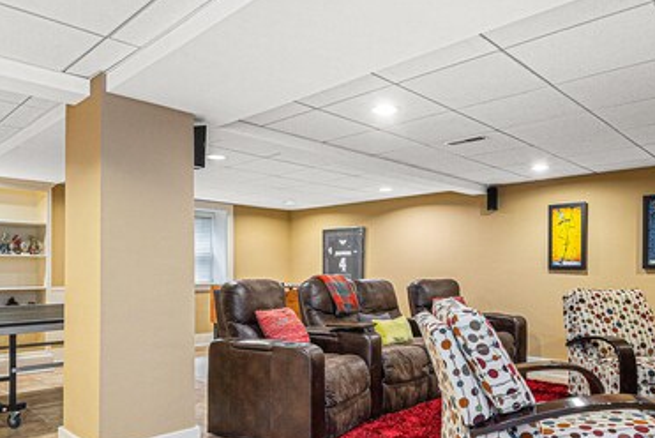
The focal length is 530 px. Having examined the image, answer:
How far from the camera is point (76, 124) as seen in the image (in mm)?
3269

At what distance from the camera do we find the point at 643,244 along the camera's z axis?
207 inches

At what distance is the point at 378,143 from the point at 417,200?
3084 mm

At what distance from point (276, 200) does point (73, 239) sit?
503 cm

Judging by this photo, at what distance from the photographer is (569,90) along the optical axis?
10.3ft

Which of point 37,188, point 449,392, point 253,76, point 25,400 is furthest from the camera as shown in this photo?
point 37,188

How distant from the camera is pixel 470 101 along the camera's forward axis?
11.1ft

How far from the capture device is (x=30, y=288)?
20.8 feet

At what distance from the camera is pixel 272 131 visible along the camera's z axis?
419 centimetres

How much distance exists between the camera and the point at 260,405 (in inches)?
136

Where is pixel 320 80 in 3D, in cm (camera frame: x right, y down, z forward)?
(-3, -70, 277)

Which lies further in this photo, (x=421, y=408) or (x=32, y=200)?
(x=32, y=200)

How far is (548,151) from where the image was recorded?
15.2 ft

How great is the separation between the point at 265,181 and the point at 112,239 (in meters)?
3.49

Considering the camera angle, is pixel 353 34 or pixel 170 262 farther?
pixel 170 262

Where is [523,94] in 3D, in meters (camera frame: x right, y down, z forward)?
(1.17, -0.74, 3.22)

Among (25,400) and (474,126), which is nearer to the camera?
(474,126)

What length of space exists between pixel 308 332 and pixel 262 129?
160cm

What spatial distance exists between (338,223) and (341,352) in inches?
182

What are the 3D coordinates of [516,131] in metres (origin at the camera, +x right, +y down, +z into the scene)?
(1.42, -0.65, 4.02)

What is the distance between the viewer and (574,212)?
18.9 ft

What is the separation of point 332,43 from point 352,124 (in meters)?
1.62

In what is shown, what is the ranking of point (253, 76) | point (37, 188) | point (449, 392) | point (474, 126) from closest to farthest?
1. point (449, 392)
2. point (253, 76)
3. point (474, 126)
4. point (37, 188)
